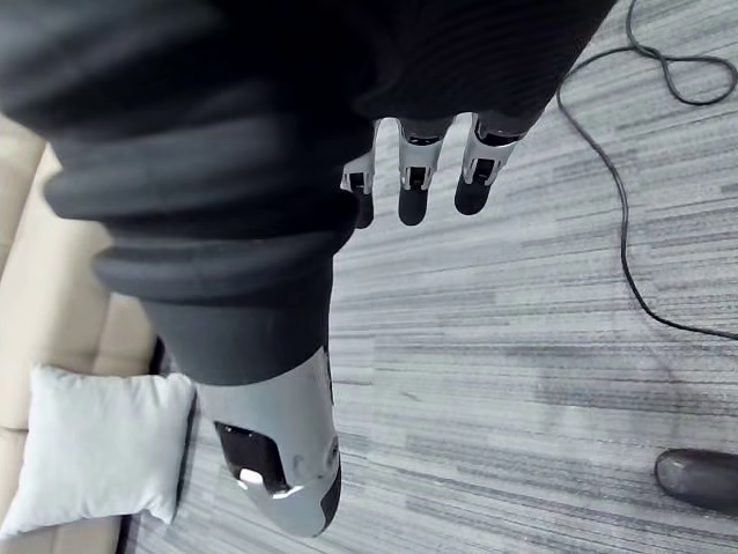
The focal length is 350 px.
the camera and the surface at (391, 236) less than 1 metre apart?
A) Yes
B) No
A) Yes
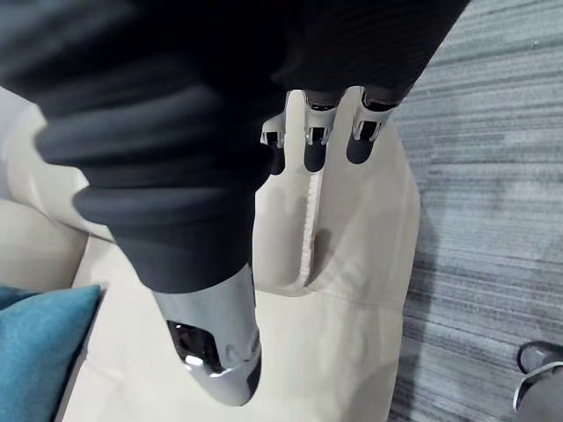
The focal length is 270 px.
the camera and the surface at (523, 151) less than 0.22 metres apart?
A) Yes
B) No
B) No
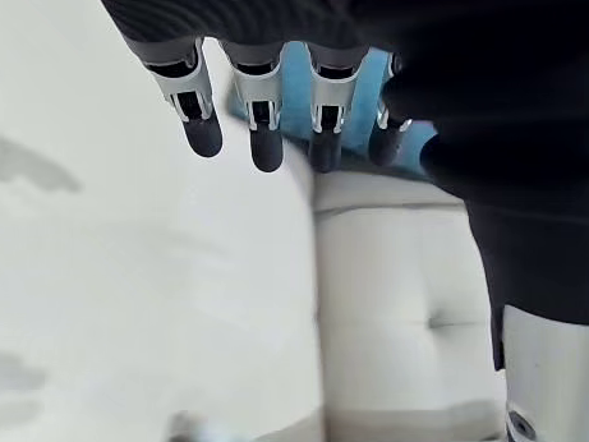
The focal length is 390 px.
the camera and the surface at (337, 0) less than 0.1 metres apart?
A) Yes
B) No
A) Yes
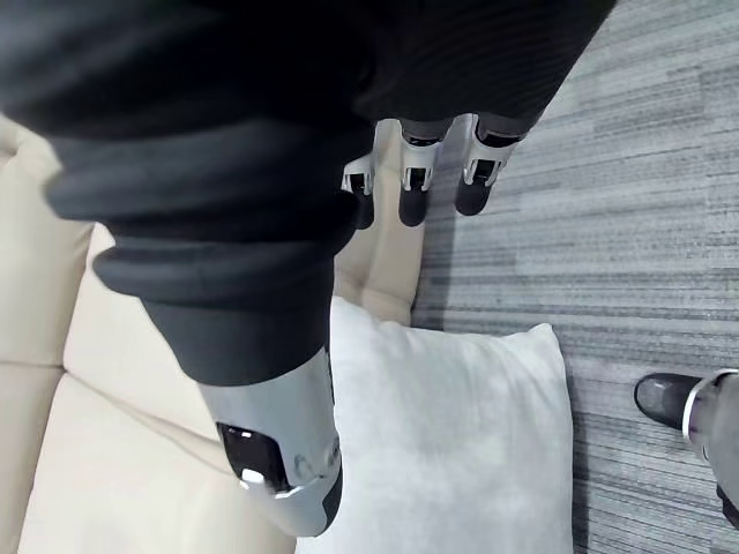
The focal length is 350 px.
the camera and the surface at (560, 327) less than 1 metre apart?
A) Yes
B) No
A) Yes
